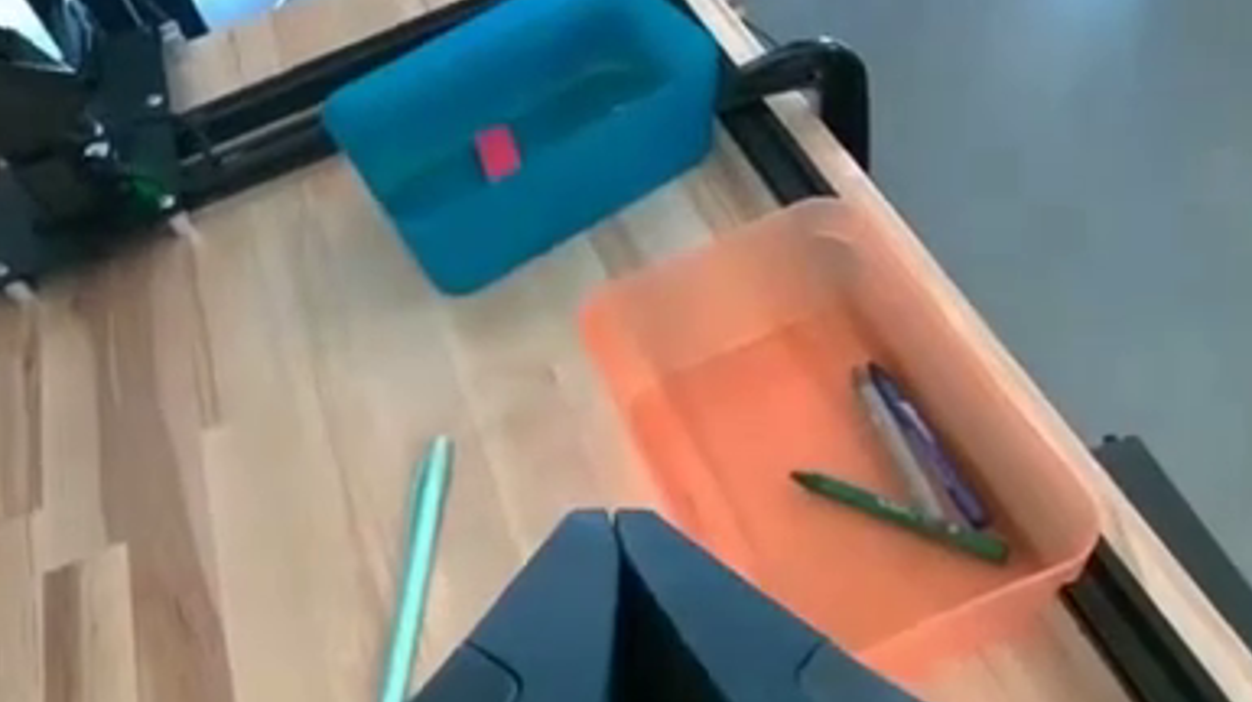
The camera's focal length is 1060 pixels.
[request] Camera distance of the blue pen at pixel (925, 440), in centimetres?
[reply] 42.9
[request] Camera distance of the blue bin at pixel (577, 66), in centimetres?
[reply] 62.2
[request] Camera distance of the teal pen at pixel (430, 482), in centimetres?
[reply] 48.5
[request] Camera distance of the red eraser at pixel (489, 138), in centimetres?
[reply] 61.4
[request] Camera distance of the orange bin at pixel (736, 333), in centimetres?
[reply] 48.6
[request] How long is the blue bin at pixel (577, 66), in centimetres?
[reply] 20.2
